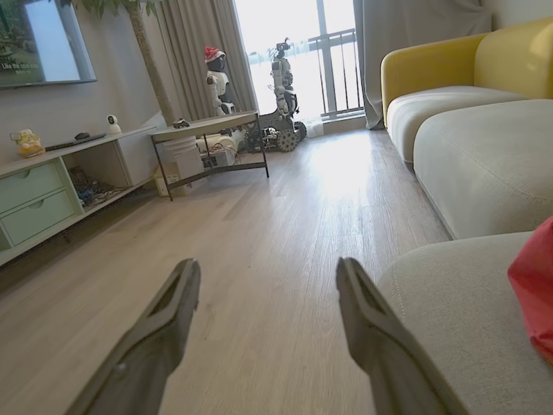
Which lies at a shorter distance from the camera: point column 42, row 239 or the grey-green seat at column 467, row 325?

The grey-green seat at column 467, row 325.

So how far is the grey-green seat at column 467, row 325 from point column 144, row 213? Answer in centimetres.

224.4 centimetres.

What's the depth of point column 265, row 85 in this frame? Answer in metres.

3.964 metres.

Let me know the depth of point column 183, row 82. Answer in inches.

147.8 inches.

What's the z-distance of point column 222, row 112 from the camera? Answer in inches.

136.9 inches.

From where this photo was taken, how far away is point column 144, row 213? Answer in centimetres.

230.7 centimetres.

